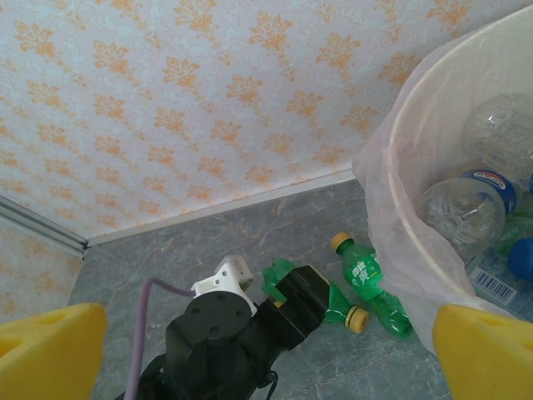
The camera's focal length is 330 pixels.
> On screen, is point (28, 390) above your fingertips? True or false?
False
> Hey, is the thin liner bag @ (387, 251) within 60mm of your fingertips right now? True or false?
False
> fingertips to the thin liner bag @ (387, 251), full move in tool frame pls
Right: 71mm; down: 42mm; forward: 93mm
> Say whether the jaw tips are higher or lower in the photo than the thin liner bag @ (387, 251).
Lower
